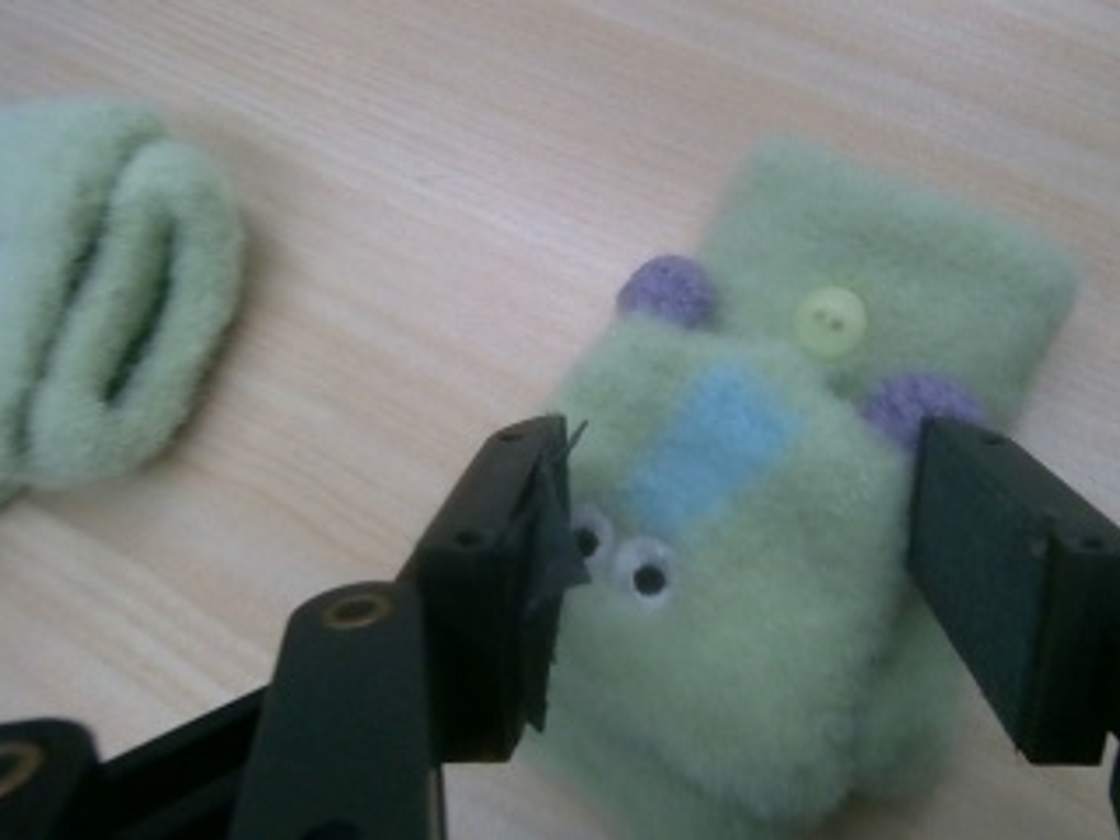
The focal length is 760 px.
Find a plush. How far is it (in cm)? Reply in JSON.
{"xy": [85, 236], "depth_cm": 13.1}
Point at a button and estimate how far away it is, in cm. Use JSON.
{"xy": [827, 313], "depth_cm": 12.1}
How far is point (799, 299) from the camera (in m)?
0.123
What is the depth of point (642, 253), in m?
0.143
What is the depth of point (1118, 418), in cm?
12.6
